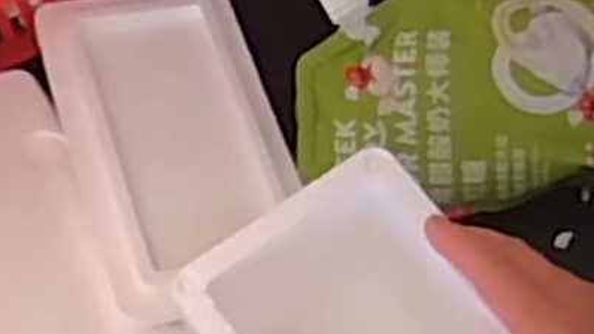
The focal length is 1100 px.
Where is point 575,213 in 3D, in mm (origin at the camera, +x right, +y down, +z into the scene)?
(168, 28, 658)

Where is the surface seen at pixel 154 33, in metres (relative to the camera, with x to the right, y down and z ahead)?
(-0.088, -0.083, 0.691)

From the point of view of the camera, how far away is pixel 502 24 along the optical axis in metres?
0.630

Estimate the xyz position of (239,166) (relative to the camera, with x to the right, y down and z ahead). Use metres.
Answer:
(-0.033, 0.000, 0.643)

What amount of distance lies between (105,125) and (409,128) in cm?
17.9

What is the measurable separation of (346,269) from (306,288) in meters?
0.025

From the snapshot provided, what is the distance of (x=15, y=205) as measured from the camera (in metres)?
0.632

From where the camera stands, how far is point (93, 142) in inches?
25.66

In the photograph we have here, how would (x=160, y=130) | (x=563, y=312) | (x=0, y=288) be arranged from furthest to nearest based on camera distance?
(x=160, y=130), (x=0, y=288), (x=563, y=312)

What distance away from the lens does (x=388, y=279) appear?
1.998 feet

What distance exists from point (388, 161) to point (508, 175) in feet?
0.426

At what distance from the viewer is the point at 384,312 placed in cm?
61.3

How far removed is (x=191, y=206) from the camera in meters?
0.630

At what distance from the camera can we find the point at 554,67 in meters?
0.617

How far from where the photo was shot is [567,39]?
617mm

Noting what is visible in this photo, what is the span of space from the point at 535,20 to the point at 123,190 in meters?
0.254

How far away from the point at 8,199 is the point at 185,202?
100 millimetres

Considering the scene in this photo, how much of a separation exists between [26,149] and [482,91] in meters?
0.269

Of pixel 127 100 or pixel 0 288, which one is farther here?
pixel 127 100

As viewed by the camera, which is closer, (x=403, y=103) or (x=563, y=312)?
(x=563, y=312)

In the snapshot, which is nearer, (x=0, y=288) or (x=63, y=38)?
(x=0, y=288)

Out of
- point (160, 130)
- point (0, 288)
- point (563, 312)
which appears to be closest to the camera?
point (563, 312)

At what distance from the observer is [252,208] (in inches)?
24.81
